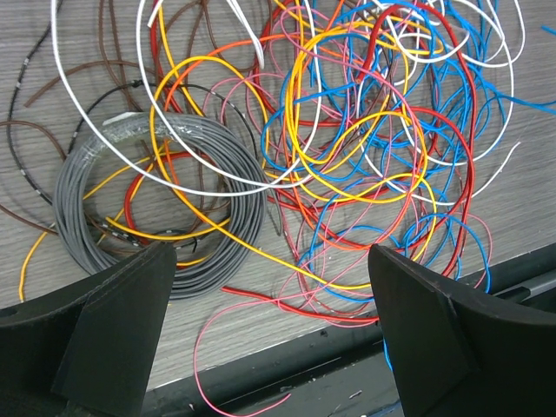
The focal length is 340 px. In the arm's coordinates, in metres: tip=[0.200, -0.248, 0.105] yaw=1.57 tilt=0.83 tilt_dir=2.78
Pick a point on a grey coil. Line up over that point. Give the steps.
Grey coil: pixel (205, 135)
Spot straight below the gripper: (229, 225)
Error right in the picture ≈ -0.016 m
Error up in the picture ≈ 0.056 m
Picture right, in the arm's axes = (cos(yaw), sin(yaw)) = (cos(1.57), sin(1.57)) = (0.001, 1.000)
Picture up, in the arm's axes = (-sin(yaw), cos(yaw)) = (-1.000, 0.001)
Move = error right * picture right + error up * picture up = -0.016 * (0.001, 1.000) + 0.056 * (-1.000, 0.001) = (-0.056, -0.016) m
Target = tip + move = (0.200, -0.248) + (-0.056, -0.016) = (0.144, -0.264) m
Length of the move = sqrt((-0.056)^2 + (-0.016)^2) = 0.058 m
Lined up before the move (within 0.02 m)? 0.058 >= 0.02, so no
